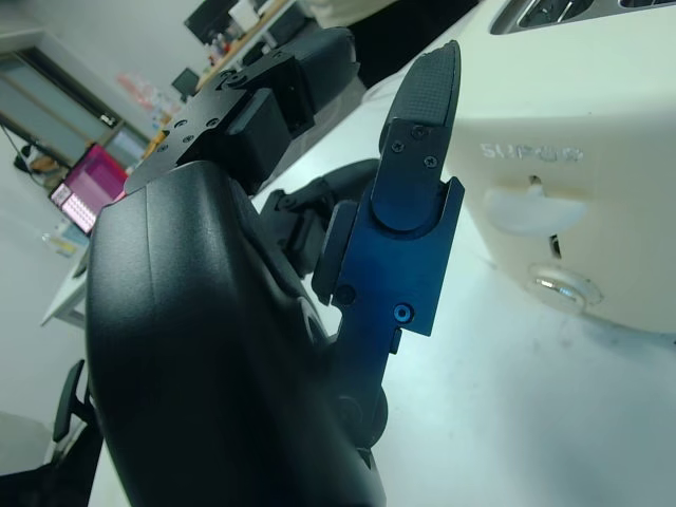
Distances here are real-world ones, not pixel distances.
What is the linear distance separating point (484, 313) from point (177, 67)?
3463 mm

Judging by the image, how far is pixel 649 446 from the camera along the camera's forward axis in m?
0.094

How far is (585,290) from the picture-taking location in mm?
106

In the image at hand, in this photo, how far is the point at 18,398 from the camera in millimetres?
1721

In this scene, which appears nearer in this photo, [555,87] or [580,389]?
[555,87]

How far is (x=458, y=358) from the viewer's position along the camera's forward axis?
0.152 m

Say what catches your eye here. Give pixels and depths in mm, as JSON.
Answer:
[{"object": "distant monitor", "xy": [76, 184], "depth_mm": 1321}]

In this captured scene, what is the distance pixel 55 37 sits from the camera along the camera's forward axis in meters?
2.632

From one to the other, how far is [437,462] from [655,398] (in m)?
0.082

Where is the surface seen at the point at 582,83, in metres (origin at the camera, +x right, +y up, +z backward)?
(0.050, 0.032, -0.062)

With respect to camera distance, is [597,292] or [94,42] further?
[94,42]

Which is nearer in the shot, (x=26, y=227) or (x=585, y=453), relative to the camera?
(x=585, y=453)

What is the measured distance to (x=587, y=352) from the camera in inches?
4.74

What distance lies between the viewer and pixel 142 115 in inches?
124.17

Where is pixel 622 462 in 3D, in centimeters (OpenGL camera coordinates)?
(9.4, -7.0, -9.7)

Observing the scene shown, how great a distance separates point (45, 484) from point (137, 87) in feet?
10.795

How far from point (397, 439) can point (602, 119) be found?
14.9 centimetres

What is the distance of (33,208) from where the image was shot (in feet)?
7.363
